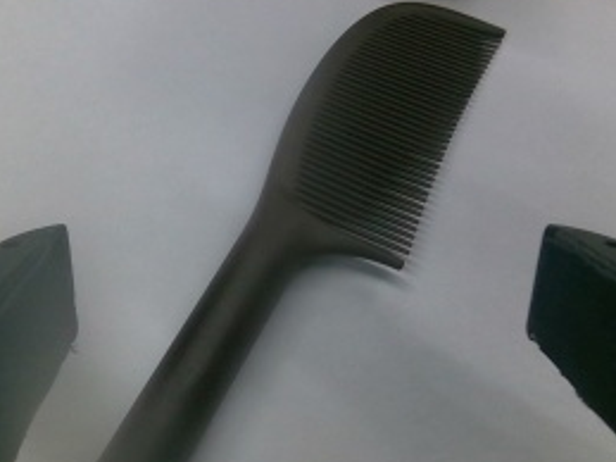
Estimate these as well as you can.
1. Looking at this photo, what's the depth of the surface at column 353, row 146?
The surface at column 353, row 146 sits about 166 millimetres away.
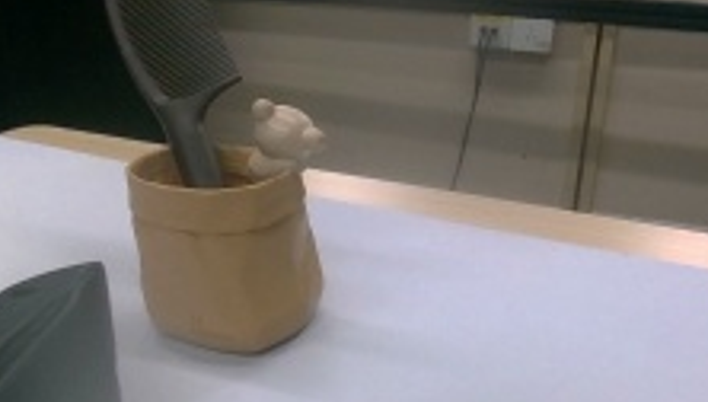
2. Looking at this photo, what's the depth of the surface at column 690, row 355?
The surface at column 690, row 355 sits about 300 millimetres away.
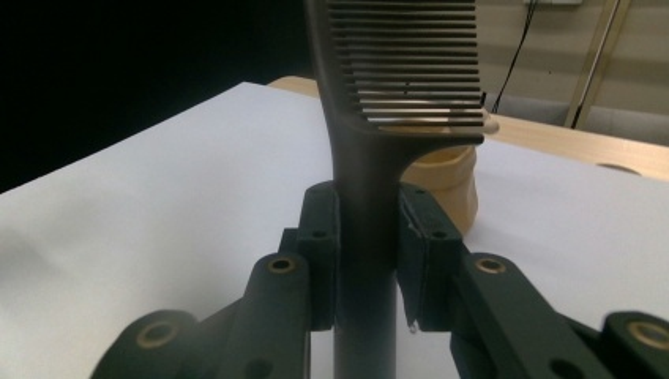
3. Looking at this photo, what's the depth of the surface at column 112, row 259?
The surface at column 112, row 259 sits about 297 millimetres away.
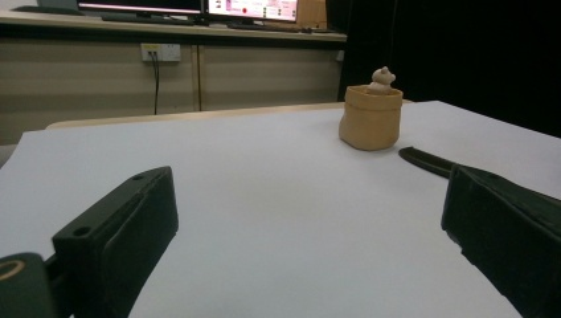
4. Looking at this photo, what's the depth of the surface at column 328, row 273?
The surface at column 328, row 273 sits about 202 millimetres away.
